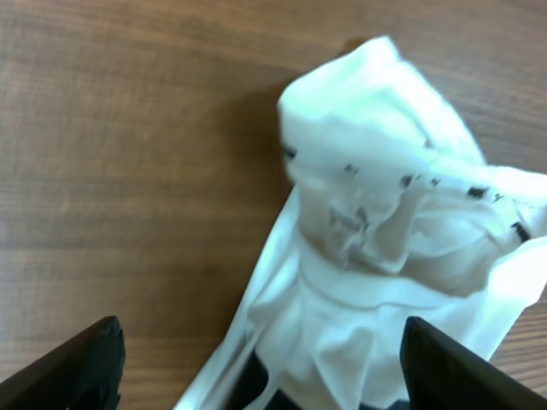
From the hand's current position, the white cloth at (x=425, y=234) is to the right.
Looking down the gripper's axis, the fingertips are behind the white cloth at (x=425, y=234) by 8.5 centimeters.
